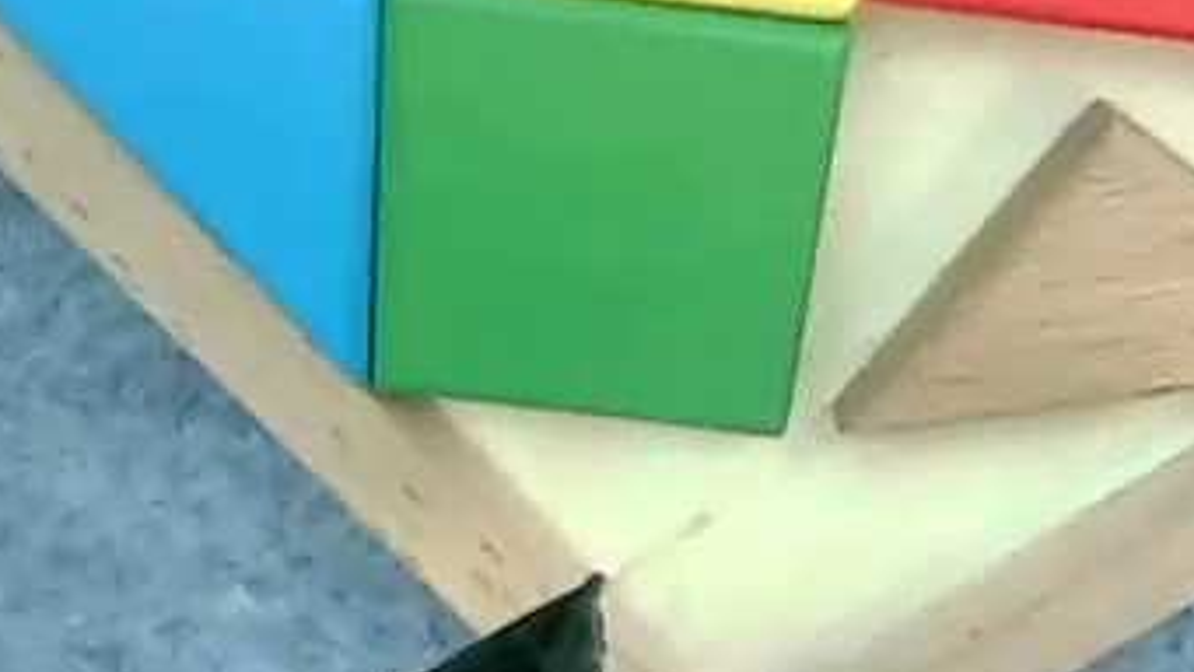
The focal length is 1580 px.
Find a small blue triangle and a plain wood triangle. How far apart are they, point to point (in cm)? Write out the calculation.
Small blue triangle: at (208, 110), depth: about 12.3 cm
Plain wood triangle: at (1129, 278), depth: about 12.7 cm
Offset across the image: about 7.4 cm
Depth offset = 12.7 - 12.3 = 0.4 cm
Distance = sqrt(offset across the image^2 + depth offset^2) = sqrt(7.4^2 + 0.4^2) = 7.4 cm
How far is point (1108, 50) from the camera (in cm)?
12.5
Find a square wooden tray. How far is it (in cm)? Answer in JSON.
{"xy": [1171, 565], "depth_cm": 13.8}
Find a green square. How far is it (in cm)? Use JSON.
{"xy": [607, 204], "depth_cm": 12.5}
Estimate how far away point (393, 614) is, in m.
0.156
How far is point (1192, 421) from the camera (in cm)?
13.9
